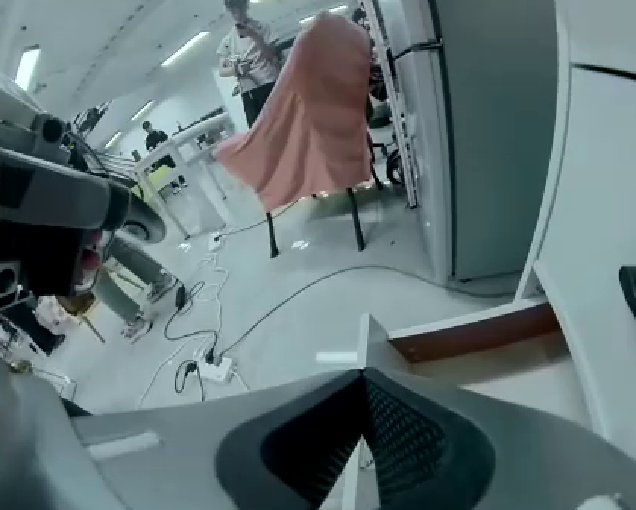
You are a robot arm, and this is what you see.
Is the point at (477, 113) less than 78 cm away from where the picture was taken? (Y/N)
Y

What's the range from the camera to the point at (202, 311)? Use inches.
About 46.6 in.

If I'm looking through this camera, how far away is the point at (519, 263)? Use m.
The depth is 0.574 m.

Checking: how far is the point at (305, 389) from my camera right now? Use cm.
Somewhere near 8.4 cm.

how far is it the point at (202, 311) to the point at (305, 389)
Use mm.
Approximately 1282 mm.

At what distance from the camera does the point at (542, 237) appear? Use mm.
About 145 mm from the camera.

